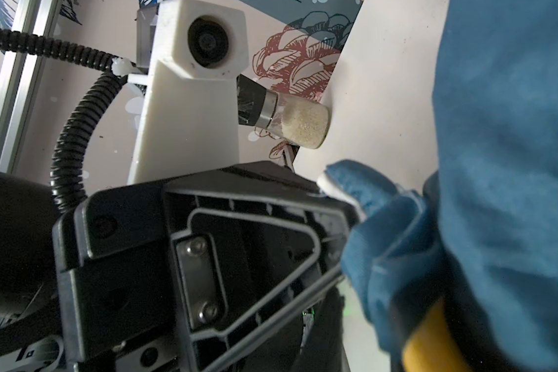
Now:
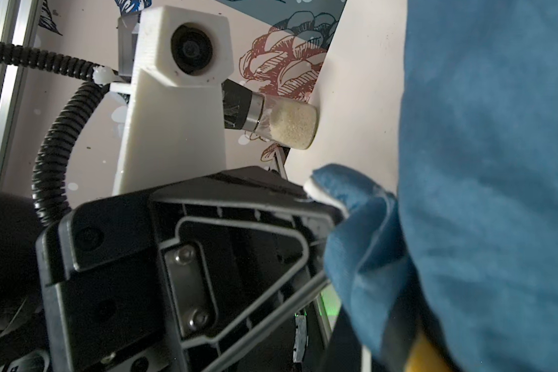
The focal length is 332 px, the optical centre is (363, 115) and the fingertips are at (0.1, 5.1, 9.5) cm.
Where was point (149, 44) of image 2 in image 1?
[166, 35]
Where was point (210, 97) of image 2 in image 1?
[225, 91]
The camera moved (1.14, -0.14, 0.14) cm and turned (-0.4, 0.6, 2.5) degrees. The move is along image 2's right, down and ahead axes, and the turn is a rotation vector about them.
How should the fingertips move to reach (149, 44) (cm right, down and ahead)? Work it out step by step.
In image 1: (166, 35)
Lens distortion: small
With the camera's turn undone = (166, 35) rotated by (0.4, -0.6, -2.5) degrees = (158, 41)
Disparity in x = 158 - 149 = 9 px, too small to triangulate
Depth by eye: about 13.0 cm
Right of the camera: about -8.4 cm
Down from the camera: about -2.6 cm
Offset = (right, down, depth) - fingertips = (-8.4, -2.6, 13.0) - (0.1, 5.1, 9.5) = (-8.5, -7.7, 3.5) cm
Between the fingers? no
